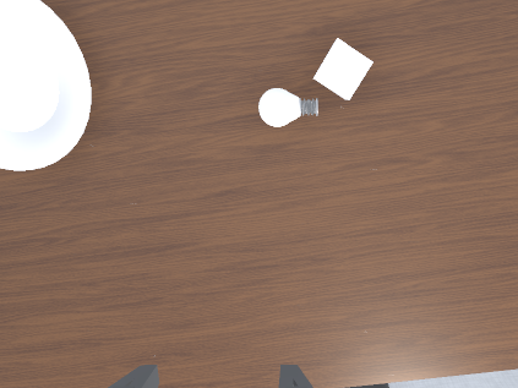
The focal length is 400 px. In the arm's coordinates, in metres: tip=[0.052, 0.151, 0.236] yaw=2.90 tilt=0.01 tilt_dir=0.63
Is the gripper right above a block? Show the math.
Block: at (343, 70)
Going straight down, the gripper lands at: (282, 156)
Gap right in the image ~ 0.056 m
Gap up in the image ~ 0.080 m
Image right, in the arm's axes = (cos(yaw), sin(yaw)) = (cos(2.90), sin(2.90)) = (-0.971, 0.239)
Image up, in the arm's axes = (-sin(yaw), cos(yaw)) = (-0.239, -0.971)
Move = gap right * image right + gap up * image up = 0.056 * (-0.971, 0.239) + 0.080 * (-0.239, -0.971) = (-0.073, -0.064) m
Target = tip + move = (0.052, 0.151) + (-0.073, -0.064) = (-0.021, 0.087) m
Distance to move = sqrt((-0.073)**2 + (-0.064)**2) = 0.097 m
Lined up (within 0.02 m)? 0.097 >= 0.02, so no
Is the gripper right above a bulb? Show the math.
Bulb: at (284, 107)
Going straight down, the gripper lands at: (282, 156)
Gap right in the image ~ 0.004 m
Gap up in the image ~ 0.049 m
Image right, in the arm's axes = (cos(yaw), sin(yaw)) = (cos(2.90), sin(2.90)) = (-0.971, 0.239)
Image up, in the arm's axes = (-sin(yaw), cos(yaw)) = (-0.239, -0.971)
Move = gap right * image right + gap up * image up = 0.004 * (-0.971, 0.239) + 0.049 * (-0.239, -0.971) = (-0.016, -0.047) m
Target = tip + move = (0.052, 0.151) + (-0.016, -0.047) = (0.036, 0.104) m
Distance to move = sqrt((-0.016)**2 + (-0.047)**2) = 0.050 m
Lined up (within 0.02 m)? 0.050 >= 0.02, so no
